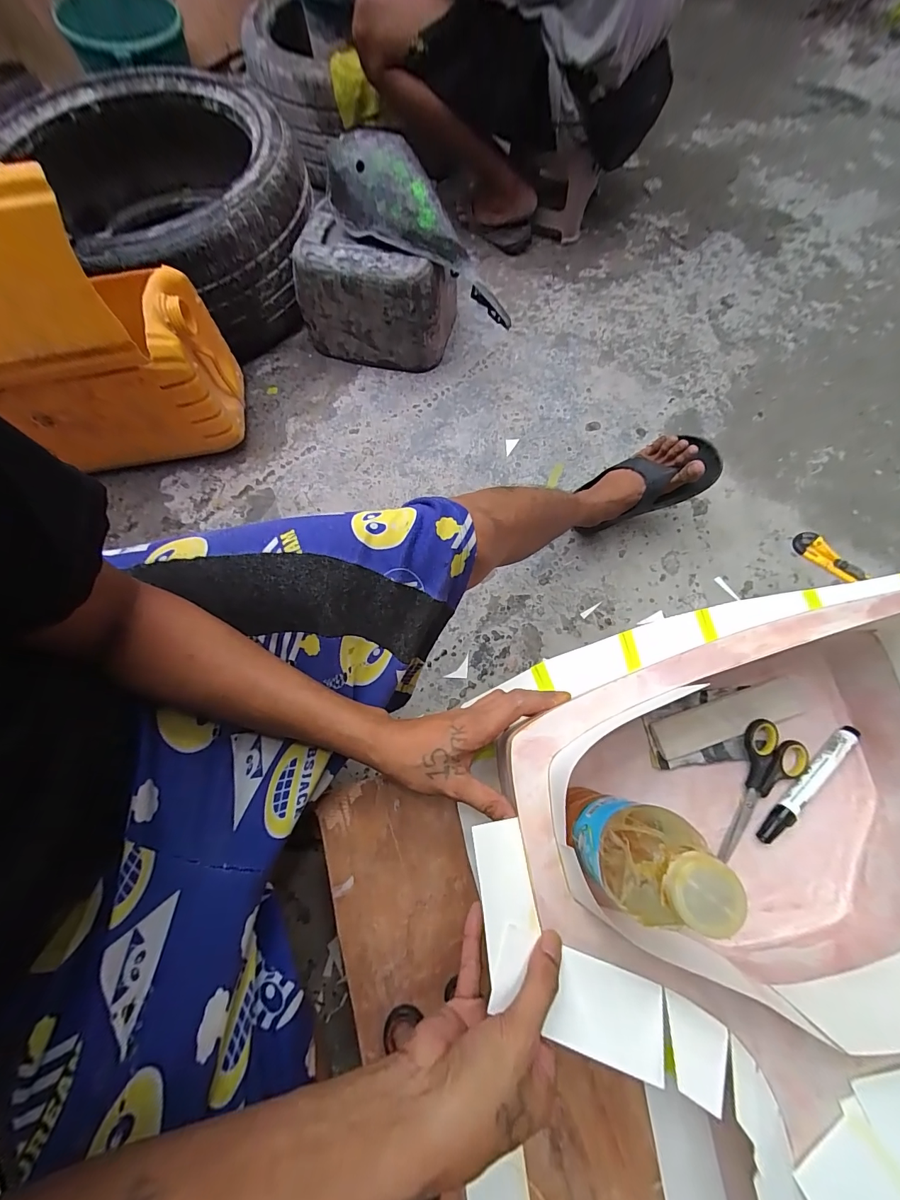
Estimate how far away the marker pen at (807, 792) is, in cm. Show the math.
Opposite edges: (854, 727), (761, 842)
Actual size across the view: about 13.8 cm
Size in pixels = sqrt((854 - 761)^2 + (842 - 727)^2) = 148 px
Focal length: about 410 px
Depth = focal length * actual size / size in pixels = 410 * 13.8 / 148 = 38.2 cm
